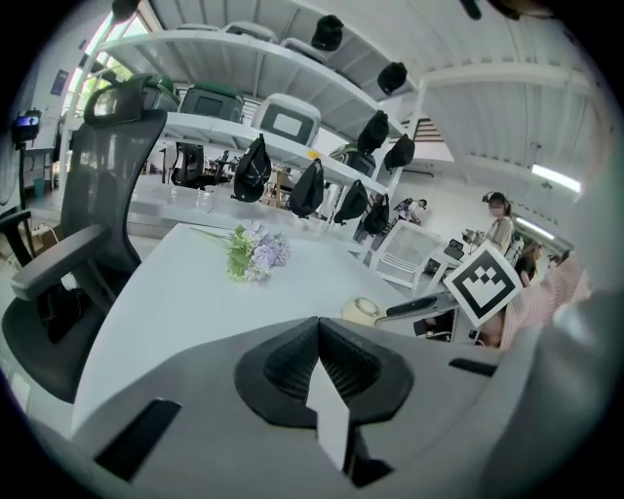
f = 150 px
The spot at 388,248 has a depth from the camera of 1081 mm.
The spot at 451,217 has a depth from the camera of 3017 mm.
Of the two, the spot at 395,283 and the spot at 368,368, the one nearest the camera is the spot at 368,368.
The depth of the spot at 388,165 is 765 mm.
